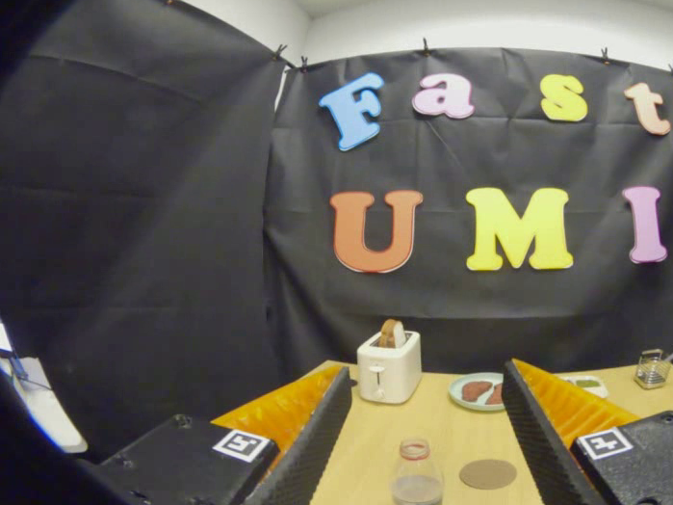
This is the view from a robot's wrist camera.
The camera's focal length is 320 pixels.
**distance from camera to the round brown coaster near (486, 474) in inches? Answer in JSON.**
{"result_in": 14}

**What distance is the spot at (662, 308) from the camera at in inches? Answer in JSON.**
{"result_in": 24}

**Check which of the spot at (266, 270) and the white toaster near (390, 367) is farther from the camera. Answer in JSON.**
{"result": "spot at (266, 270)"}

**Which has more distance from the camera: the spot at (313, 224) or the spot at (423, 367)? Answer in JSON.**
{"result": "spot at (313, 224)"}

